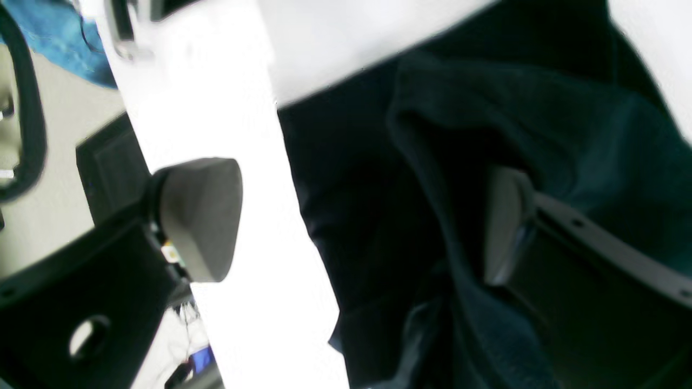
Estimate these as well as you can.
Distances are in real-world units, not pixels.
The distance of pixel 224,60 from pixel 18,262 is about 2160 millimeters.
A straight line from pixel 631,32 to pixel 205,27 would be 344 millimeters long.
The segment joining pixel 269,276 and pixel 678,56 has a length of 340 millimeters.
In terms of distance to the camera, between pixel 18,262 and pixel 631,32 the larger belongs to pixel 18,262.
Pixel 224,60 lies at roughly 279 millimeters from the camera.
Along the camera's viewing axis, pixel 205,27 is 285 millimeters out.
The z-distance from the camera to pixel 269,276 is 260 millimeters.
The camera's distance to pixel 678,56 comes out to 193 millimeters.
